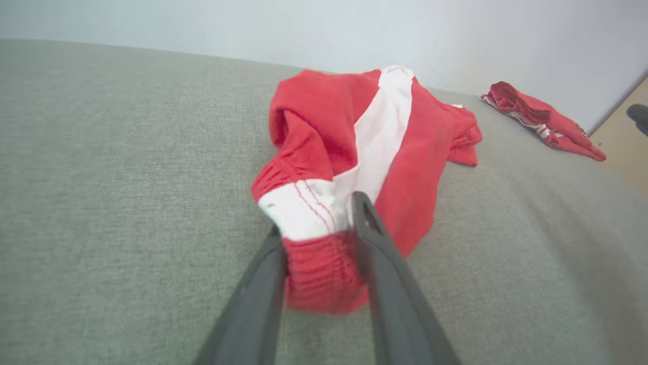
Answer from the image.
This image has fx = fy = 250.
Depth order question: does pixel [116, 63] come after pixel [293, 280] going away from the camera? Yes
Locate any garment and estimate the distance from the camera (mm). [395, 137], 196 millimeters
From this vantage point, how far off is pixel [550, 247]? 217 millimeters
